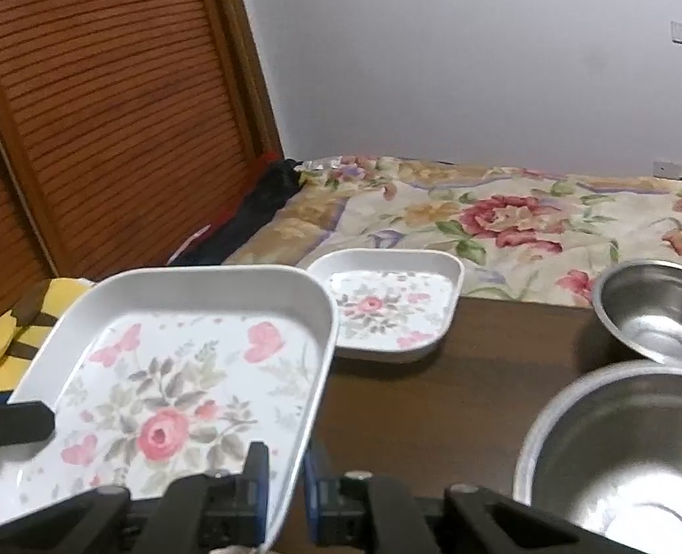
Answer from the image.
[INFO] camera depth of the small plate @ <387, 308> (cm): 40.7
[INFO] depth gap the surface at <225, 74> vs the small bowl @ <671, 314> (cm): 88.9
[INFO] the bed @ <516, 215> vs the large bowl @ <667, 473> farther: bed
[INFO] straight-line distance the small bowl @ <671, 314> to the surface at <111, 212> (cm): 94.7
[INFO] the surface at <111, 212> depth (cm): 91.2
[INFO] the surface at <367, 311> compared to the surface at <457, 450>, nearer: surface at <457, 450>
